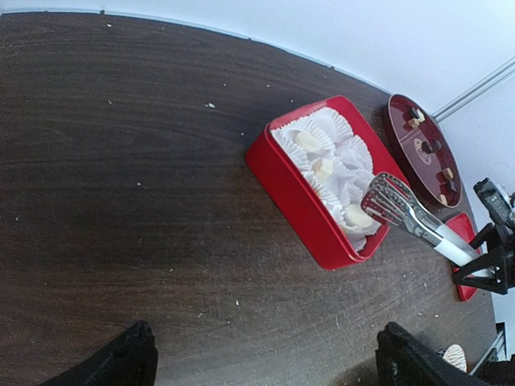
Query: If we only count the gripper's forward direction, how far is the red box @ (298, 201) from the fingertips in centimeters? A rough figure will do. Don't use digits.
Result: twenty centimetres
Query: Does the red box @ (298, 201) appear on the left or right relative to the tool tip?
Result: right
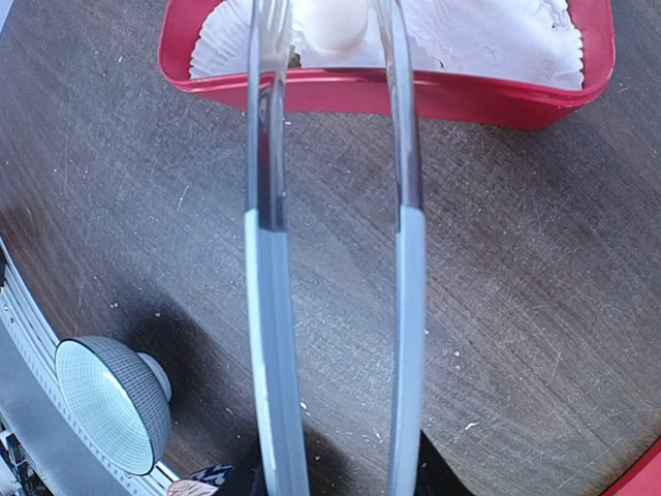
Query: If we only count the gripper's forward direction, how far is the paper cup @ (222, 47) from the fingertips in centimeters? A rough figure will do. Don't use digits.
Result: thirteen centimetres
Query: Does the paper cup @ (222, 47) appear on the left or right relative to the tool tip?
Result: left
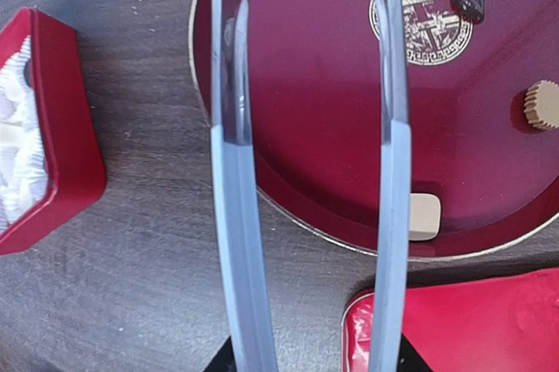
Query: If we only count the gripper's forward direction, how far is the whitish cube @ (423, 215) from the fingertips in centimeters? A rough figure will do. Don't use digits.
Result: nine centimetres
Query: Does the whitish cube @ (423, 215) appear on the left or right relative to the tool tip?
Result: right
